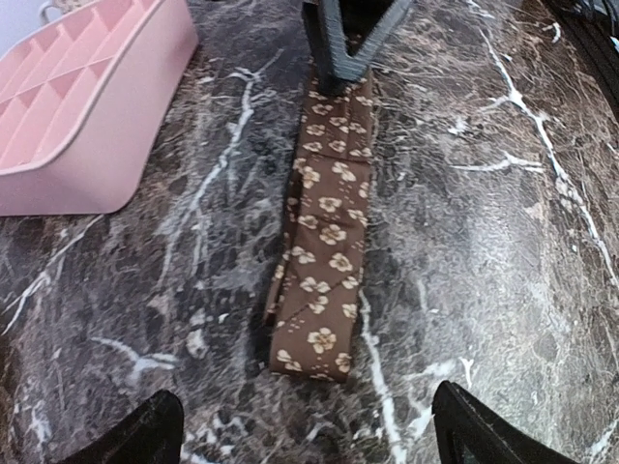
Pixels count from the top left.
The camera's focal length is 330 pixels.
Question: Lateral offset, tool tip to the fabric at (316,279) (cm)?
Answer: right: 0.4

Question: How deep is the fabric at (316,279) relative to the fingertips, in the gripper's pointing direction (cm)?
Answer: 6.0

